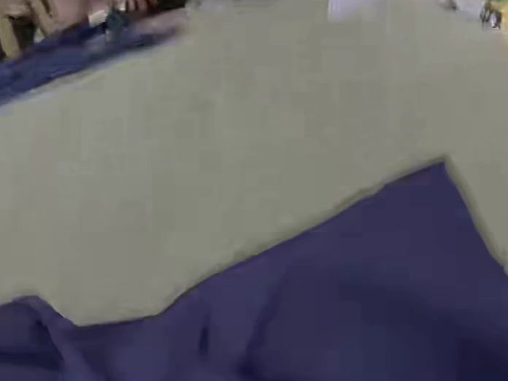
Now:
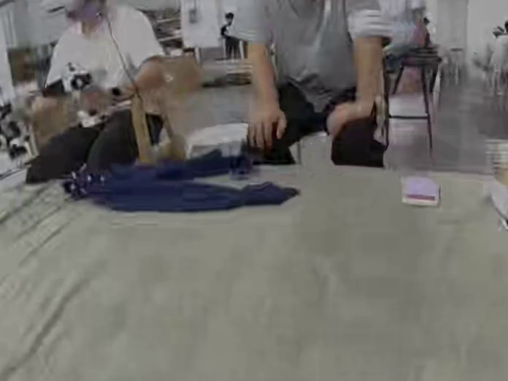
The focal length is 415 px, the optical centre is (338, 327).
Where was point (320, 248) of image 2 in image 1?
[208, 74]
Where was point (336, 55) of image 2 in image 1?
out of view
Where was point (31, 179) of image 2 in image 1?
out of view
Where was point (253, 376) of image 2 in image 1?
[74, 296]
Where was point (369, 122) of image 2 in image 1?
out of view
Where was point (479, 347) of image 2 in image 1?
[504, 173]
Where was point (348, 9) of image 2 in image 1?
out of view
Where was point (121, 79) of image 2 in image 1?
out of view
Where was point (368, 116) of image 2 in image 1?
out of view
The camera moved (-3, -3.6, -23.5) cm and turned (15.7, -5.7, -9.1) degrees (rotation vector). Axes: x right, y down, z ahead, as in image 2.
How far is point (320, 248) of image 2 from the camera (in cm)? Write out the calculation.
In image 1: (208, 74)
Lens distortion: too large to triangulate
Depth ≈ 65.7 cm
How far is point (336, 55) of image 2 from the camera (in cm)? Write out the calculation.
In image 1: out of view, so can't triangulate
Depth ≈ 116.6 cm
